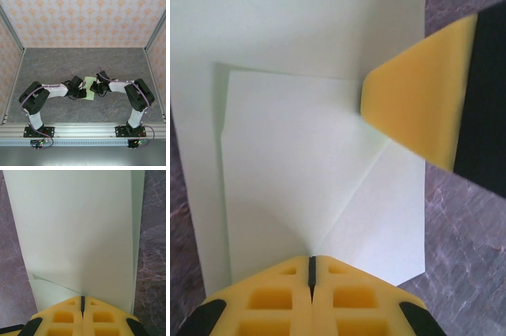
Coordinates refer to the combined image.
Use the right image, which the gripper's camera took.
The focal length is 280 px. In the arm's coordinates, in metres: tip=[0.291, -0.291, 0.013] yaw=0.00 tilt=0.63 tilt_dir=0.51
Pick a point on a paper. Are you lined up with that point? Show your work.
Paper: pixel (297, 161)
Spot straight below the gripper: (307, 267)
Error right in the picture ≈ -0.003 m
Error up in the picture ≈ 0.038 m
Picture right, in the arm's axes = (cos(yaw), sin(yaw)) = (cos(0.00), sin(0.00)) = (1.000, 0.000)
Picture up, in the arm's axes = (-sin(yaw), cos(yaw)) = (0.000, 1.000)
Move = error right · picture right + error up · picture up = -0.003 · (1.000, 0.000) + 0.038 · (0.000, 1.000) = (-0.003, 0.038) m
Goal = tip + move = (0.291, -0.291) + (-0.003, 0.038) = (0.288, -0.253) m
Distance to move = √((-0.003)² + 0.038²) = 0.038 m
Lined up (within 0.02 m)? 0.038 ≥ 0.02, so no
